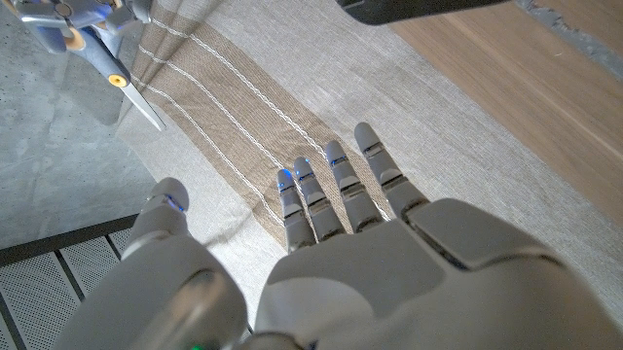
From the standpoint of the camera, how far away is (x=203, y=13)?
25.60 inches

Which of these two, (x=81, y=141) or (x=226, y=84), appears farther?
(x=81, y=141)

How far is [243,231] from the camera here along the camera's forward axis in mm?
659

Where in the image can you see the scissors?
[98, 49]

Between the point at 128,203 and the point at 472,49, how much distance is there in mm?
1707

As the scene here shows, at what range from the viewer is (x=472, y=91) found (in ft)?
1.288

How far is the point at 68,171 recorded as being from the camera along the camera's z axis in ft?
3.034

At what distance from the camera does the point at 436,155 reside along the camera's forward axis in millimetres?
451

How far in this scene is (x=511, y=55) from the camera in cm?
25.1

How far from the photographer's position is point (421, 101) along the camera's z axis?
45.4cm

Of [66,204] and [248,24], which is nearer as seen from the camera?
[248,24]

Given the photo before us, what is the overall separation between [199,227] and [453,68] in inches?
31.90

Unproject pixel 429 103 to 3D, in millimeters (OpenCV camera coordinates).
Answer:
(254, -146, 449)

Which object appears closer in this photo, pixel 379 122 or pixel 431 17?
pixel 431 17

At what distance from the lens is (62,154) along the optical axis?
86.0cm

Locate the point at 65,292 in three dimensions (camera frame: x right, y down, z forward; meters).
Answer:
(-1.115, 0.476, 1.000)

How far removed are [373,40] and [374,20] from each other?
0.887 feet

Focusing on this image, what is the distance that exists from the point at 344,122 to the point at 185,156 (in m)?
0.561
